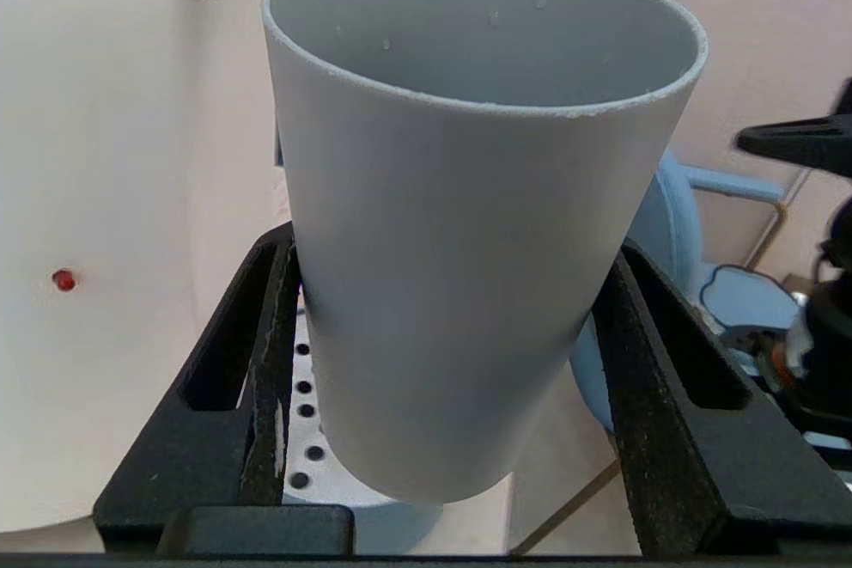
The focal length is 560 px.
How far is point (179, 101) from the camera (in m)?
0.188
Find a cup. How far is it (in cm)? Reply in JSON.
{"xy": [457, 233], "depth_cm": 8.7}
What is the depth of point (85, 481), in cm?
24.3
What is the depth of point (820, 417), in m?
0.412
